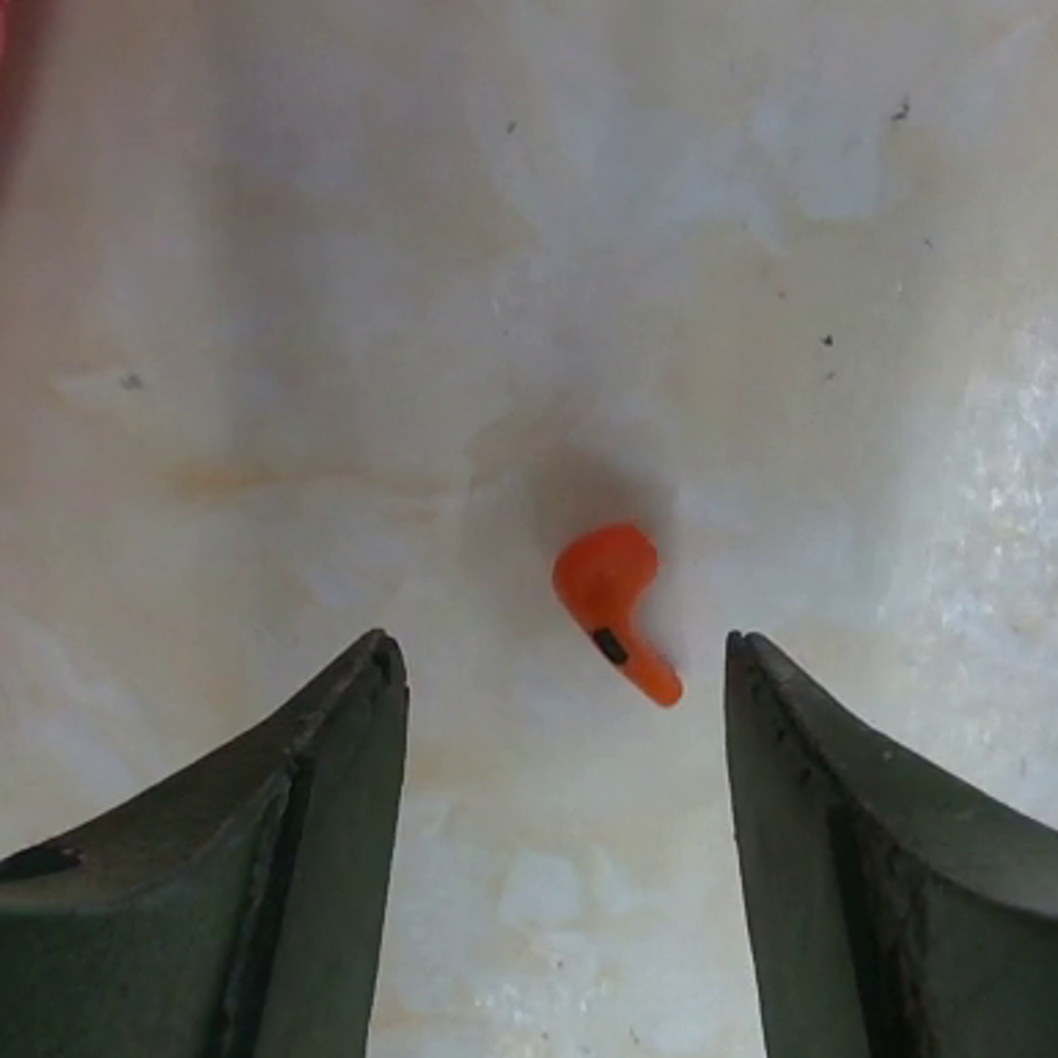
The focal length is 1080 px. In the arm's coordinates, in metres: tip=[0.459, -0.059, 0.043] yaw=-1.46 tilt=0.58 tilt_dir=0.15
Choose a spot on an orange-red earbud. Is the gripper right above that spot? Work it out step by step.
Orange-red earbud: pixel (605, 570)
Where the gripper would land: (571, 628)
Offset right in the picture ≈ 0.005 m
Offset up in the picture ≈ 0.009 m
Picture right, in the arm's axes = (cos(yaw), sin(yaw)) = (cos(-1.46), sin(-1.46)) = (0.111, -0.994)
Picture up, in the arm's axes = (-sin(yaw), cos(yaw)) = (0.994, 0.111)
Move = offset right × picture right + offset up × picture up = 0.005 × (0.111, -0.994) + 0.009 × (0.994, 0.111) = (0.010, -0.004) m
Target = tip + move = (0.459, -0.059) + (0.010, -0.004) = (0.469, -0.063) m
Distance to move = √(0.010² + (-0.004)²) = 0.011 m
Lined up (within 0.02 m)? 0.011 < 0.02, so yes
